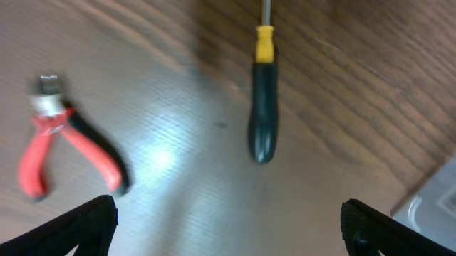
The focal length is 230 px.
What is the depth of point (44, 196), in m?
0.203
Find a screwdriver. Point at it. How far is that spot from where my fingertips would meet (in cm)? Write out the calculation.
Where the fingertips would meet: pixel (227, 210), depth: about 9.5 cm
Screwdriver: pixel (263, 121), depth: about 17.2 cm
Ahead = object depth - fingertip depth = 17.2 - 9.5 = 7.7 cm
Right of the fingertips: about 2.6 cm
Down from the fingertips: about -3.9 cm
Total distance = sqrt(ahead^2 + right^2 + down^2) = sqrt(7.7^2 + 2.6^2 + (-3.9)^2) = 9.0 cm
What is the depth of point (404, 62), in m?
0.172
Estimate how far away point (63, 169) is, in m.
0.196
